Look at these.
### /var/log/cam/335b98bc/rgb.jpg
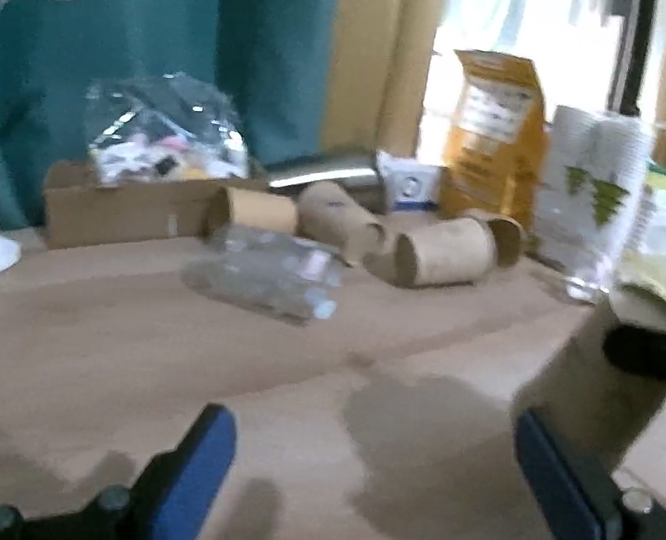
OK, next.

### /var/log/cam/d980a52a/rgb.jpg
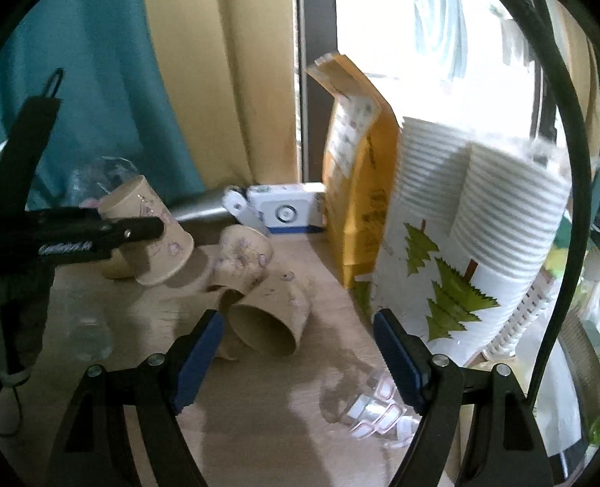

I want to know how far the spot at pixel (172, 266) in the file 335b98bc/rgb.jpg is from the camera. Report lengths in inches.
15.8 inches
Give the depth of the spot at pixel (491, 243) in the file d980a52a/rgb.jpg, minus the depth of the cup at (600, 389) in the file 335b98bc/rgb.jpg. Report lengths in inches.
-1.9 inches
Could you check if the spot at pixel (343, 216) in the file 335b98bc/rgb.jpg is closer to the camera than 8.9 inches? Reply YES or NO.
NO
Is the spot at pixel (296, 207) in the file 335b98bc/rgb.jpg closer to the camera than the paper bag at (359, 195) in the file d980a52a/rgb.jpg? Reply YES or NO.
NO
